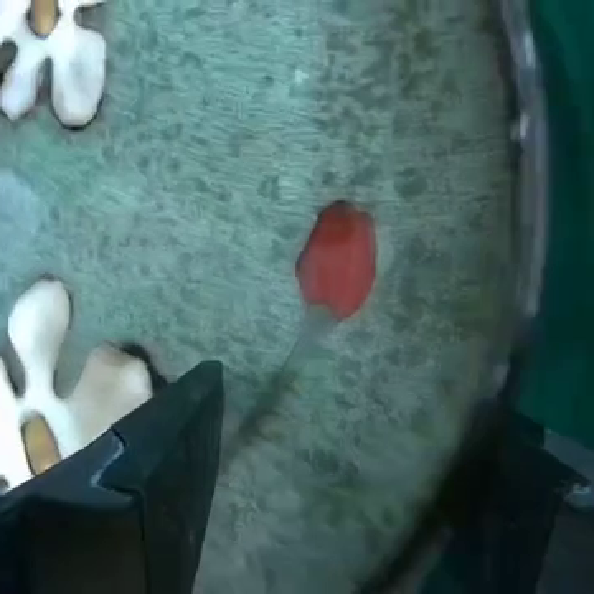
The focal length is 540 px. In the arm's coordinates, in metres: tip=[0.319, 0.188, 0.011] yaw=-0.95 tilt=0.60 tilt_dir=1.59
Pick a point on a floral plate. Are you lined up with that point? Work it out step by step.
Floral plate: at (167, 215)
Where the gripper would land if it went straight down: (333, 385)
Gap right in the picture ≈ -0.044 m
Gap up in the picture ≈ 0.036 m
Picture right, in the arm's axes = (cos(yaw), sin(yaw)) = (cos(-0.95), sin(-0.95)) = (0.582, -0.813)
Picture up, in the arm's axes = (-sin(yaw), cos(yaw)) = (0.813, 0.582)
Move = gap right × picture right + gap up × picture up = -0.044 × (0.582, -0.813) + 0.036 × (0.813, 0.582) = (0.004, 0.057) m
Goal = tip + move = (0.319, 0.188) + (0.004, 0.057) = (0.323, 0.245) m
Length of the move = √(0.004² + 0.057²) = 0.057 m
Lined up (within 0.02 m)? 0.057 ≥ 0.02, so no
